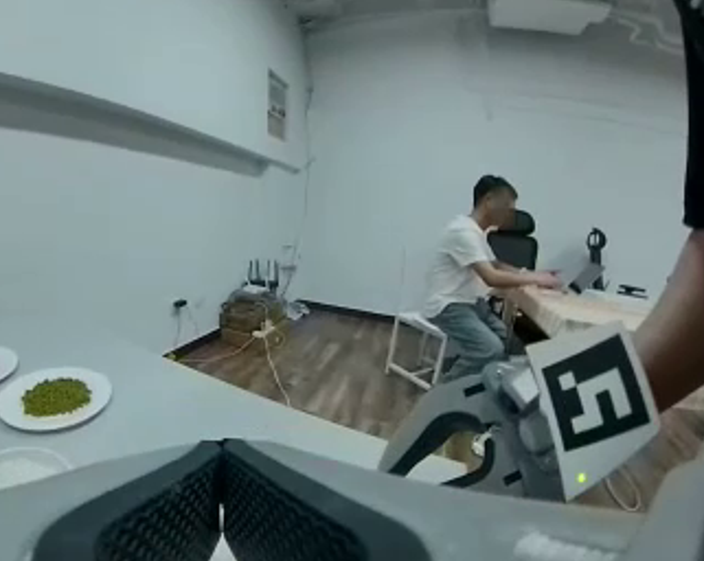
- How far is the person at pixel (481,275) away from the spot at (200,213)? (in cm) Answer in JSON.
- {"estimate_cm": 170}
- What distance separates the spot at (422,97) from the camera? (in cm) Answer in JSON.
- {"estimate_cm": 308}
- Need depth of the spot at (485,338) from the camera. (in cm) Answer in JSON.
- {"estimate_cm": 178}
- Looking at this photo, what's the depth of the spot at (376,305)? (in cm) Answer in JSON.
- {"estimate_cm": 348}
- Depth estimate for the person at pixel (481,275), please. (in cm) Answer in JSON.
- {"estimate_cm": 185}
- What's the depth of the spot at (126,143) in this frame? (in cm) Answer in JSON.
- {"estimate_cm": 127}
